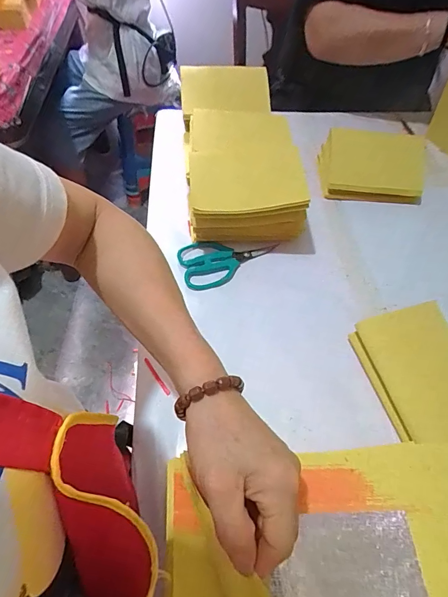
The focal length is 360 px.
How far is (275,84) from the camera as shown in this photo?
3.210 ft

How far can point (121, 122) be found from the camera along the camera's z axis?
1.786 metres

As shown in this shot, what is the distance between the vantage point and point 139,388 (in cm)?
42.1

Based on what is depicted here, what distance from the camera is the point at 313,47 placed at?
0.728 meters

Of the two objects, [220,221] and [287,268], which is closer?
[220,221]

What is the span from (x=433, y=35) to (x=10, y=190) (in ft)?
2.585

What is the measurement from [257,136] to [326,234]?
0.707 ft

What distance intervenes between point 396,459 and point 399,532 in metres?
0.049

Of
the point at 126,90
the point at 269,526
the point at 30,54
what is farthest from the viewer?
the point at 126,90

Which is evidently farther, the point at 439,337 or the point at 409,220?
the point at 409,220

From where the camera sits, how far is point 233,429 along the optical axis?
0.701ft

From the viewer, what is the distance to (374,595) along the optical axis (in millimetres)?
239

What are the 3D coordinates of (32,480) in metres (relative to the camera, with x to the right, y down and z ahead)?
(-0.079, 0.075, 0.147)

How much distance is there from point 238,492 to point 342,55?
0.804m

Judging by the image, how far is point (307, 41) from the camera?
727mm

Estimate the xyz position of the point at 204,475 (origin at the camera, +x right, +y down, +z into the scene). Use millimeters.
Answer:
(-11, 101, 205)

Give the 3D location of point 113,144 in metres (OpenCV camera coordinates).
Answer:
(-0.594, -0.828, 1.925)

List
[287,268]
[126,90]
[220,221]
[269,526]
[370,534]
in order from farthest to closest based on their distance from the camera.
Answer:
[126,90], [287,268], [220,221], [370,534], [269,526]

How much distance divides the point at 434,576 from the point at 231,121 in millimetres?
628

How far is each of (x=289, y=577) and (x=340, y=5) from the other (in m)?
0.839

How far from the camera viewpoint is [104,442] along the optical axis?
0.248m

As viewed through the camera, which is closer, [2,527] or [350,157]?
[2,527]

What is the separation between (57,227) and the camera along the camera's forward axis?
0.251m
